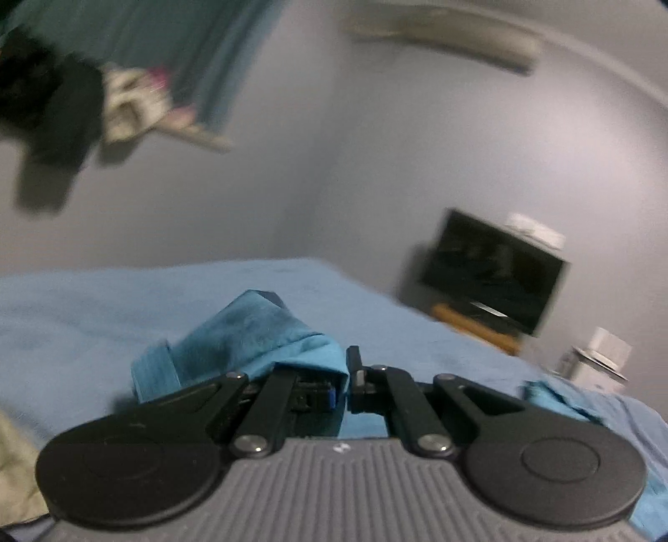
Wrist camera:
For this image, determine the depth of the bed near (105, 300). Somewhere near 0.33 m.
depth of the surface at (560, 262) Maybe 1.44 m.
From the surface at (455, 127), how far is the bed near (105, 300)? About 2.11 m, straight-line.
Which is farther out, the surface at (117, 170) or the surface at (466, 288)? The surface at (466, 288) lies farther out.
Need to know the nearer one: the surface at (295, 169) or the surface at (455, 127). Should be the surface at (455, 127).
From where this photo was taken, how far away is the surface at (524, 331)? 1.54 m or so.
